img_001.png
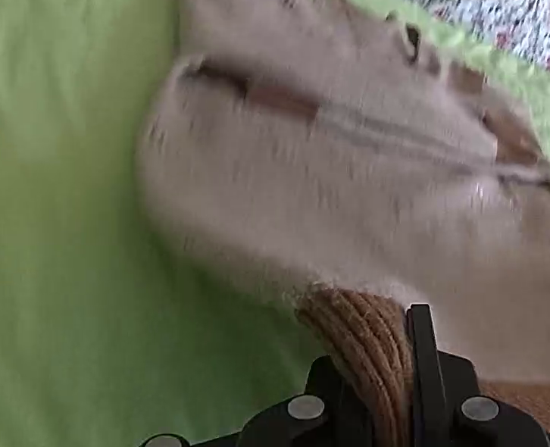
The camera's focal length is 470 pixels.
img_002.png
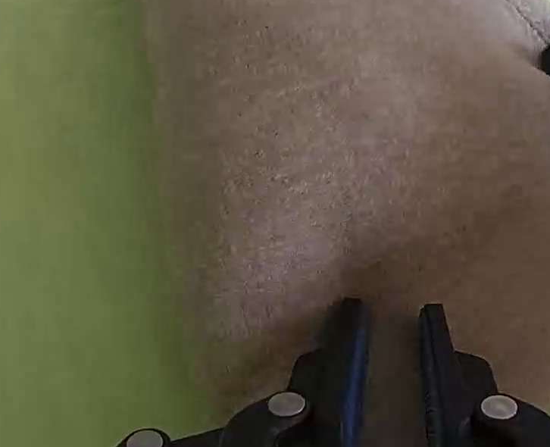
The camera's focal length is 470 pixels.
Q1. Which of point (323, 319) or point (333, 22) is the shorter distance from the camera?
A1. point (323, 319)

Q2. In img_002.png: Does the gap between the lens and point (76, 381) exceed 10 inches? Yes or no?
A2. no

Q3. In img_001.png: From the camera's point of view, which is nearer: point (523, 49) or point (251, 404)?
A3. point (251, 404)

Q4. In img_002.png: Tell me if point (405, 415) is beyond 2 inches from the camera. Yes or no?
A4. yes

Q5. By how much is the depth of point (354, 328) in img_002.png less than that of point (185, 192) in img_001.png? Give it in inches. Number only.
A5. 7.9

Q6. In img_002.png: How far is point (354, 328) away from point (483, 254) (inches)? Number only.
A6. 1.7

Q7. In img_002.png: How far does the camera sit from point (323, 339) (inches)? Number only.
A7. 3.9

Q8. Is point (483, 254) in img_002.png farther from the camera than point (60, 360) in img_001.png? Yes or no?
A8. no

